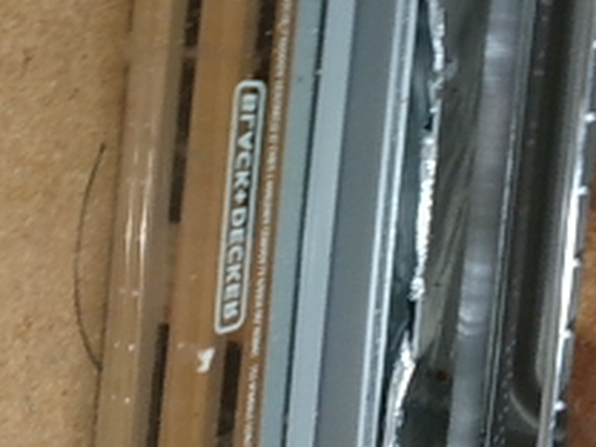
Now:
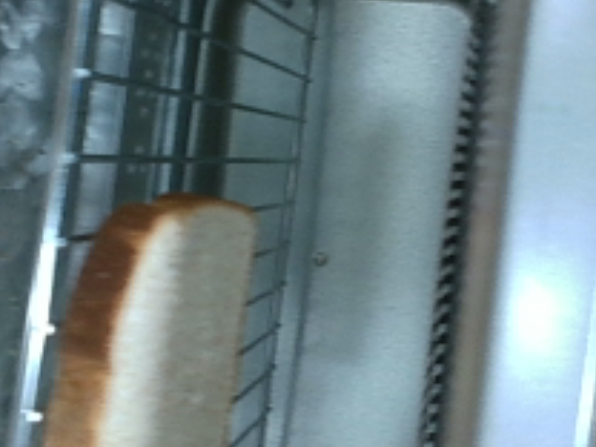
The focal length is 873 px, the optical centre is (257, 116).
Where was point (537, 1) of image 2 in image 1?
out of view
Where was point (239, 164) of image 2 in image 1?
[586, 77]
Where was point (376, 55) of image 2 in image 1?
out of view
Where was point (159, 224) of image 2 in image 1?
out of view
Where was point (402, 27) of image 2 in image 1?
out of view
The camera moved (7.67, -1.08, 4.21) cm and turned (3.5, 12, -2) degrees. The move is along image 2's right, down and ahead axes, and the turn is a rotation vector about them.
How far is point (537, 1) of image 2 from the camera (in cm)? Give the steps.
In image 1: out of view, so can't triangulate
Depth by eye: about 17.9 cm
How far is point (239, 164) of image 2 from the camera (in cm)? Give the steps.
In image 1: (586, 77)
Lens distortion: small
With the camera's turn undone = (586, 77) rotated by (-3.5, -12, 2) degrees = (390, 139)
Parallax in x = 390 - 239 = 151 px
Pixels from centre = 390 - 257 = 133 px
Depth = (focal length * move right - pixels from centre * move ahead) / parallax = (873 * 7.67 - 133 * 4.21) / 151 = (6695.91 - 559.93) / 151 = 6135.98 / 151 = 40.6 cm
